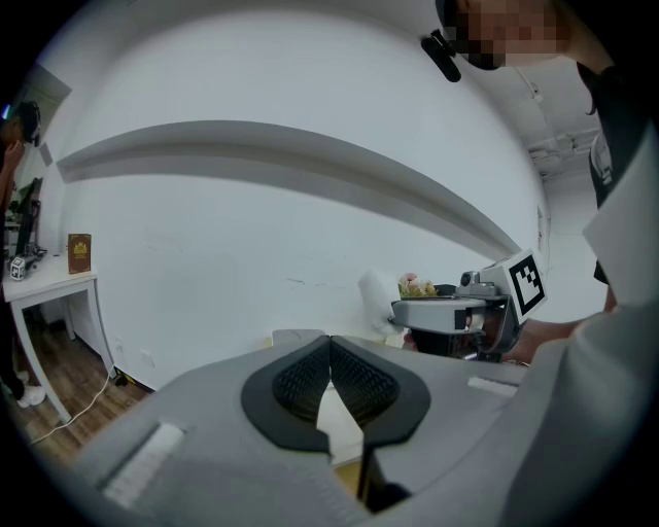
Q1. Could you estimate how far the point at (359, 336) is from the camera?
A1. Approx. 70.8 cm.

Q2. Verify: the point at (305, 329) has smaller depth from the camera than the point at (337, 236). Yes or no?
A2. Yes.

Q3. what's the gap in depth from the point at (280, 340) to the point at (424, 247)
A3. Approx. 29.1 cm.

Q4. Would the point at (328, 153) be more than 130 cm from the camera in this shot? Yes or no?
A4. No.

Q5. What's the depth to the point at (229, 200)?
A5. Approx. 55.6 cm.

